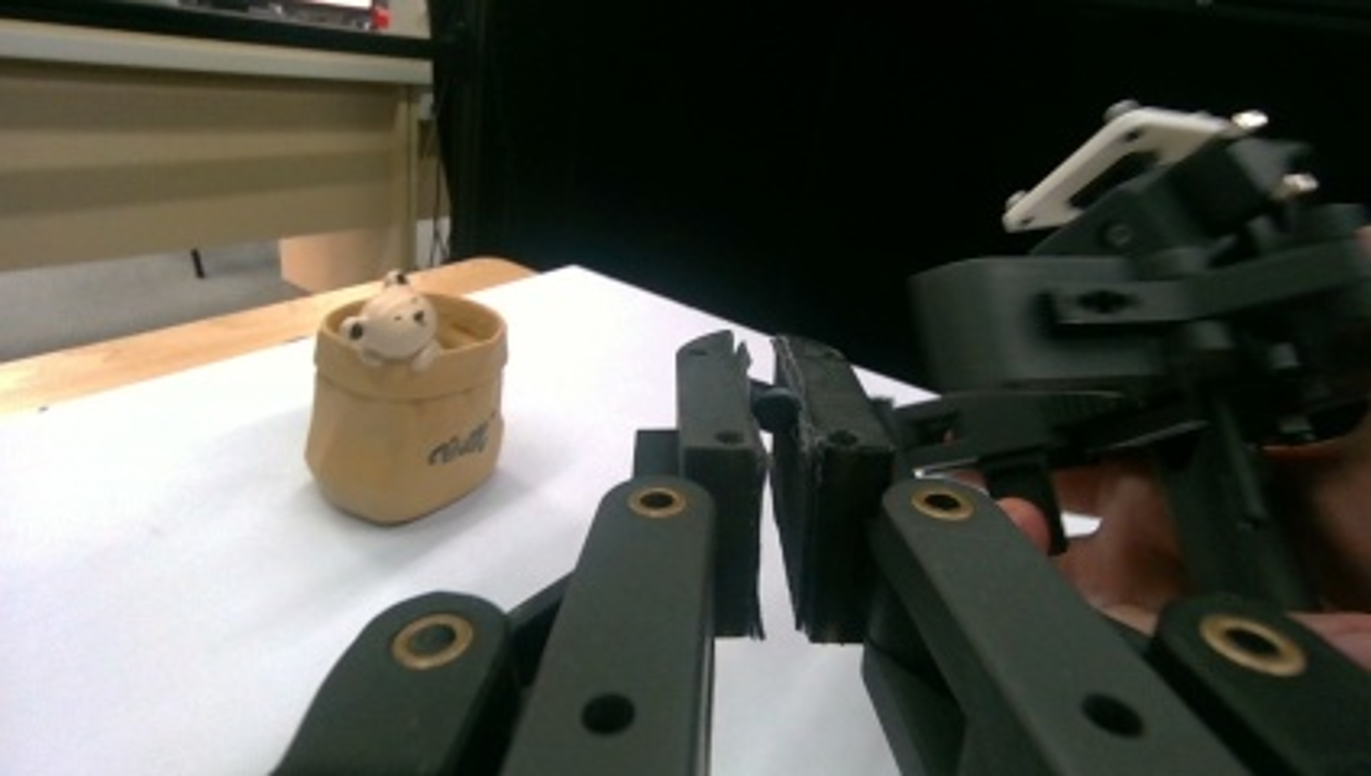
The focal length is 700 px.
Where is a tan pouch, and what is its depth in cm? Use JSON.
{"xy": [405, 428], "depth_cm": 27.7}
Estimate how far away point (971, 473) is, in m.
0.204
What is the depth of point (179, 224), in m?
1.405
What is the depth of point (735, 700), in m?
0.245
